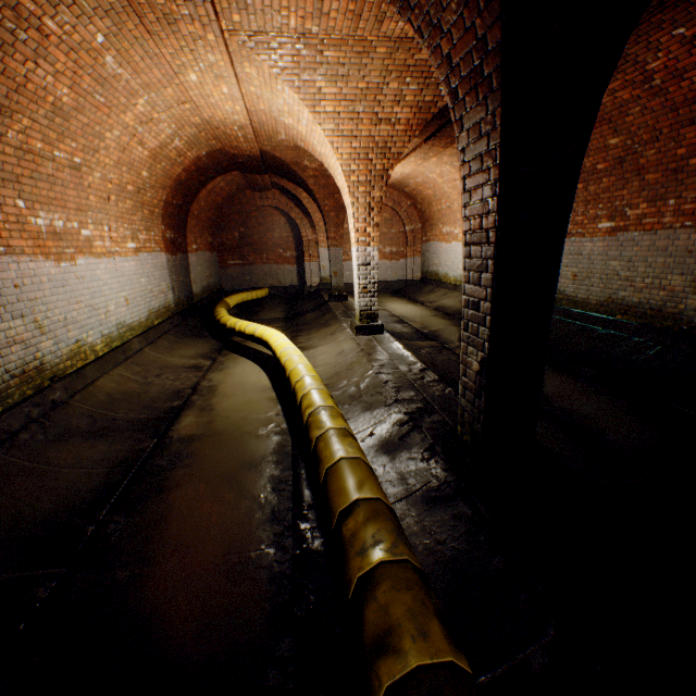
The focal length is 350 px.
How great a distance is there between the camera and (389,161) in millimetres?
6293

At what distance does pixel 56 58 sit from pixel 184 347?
528 cm

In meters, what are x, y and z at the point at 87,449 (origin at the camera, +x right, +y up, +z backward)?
(-2.98, -1.17, -3.99)

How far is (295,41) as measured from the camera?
441cm

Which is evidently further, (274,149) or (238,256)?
(238,256)

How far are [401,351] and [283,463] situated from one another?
3.07 metres

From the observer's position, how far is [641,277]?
638cm

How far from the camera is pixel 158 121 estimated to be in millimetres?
6184

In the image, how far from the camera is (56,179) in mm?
4816

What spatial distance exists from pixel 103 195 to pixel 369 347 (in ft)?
17.6

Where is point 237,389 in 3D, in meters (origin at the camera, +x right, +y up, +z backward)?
(-1.91, -0.73, -6.04)

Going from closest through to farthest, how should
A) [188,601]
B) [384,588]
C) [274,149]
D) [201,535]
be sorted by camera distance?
[384,588]
[188,601]
[201,535]
[274,149]

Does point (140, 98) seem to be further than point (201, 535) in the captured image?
Yes

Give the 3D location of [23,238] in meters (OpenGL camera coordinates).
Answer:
(-4.01, 1.35, -4.30)

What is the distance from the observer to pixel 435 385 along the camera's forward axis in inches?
183

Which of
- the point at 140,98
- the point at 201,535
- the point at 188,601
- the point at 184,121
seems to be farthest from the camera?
the point at 184,121

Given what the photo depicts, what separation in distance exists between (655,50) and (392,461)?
21.0 feet

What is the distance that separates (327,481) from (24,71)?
204 inches

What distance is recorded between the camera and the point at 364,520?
81.7 inches

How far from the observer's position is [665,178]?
5.74 m

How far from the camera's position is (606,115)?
5988 millimetres

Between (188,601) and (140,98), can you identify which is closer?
(188,601)

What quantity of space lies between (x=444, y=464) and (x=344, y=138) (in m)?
5.47
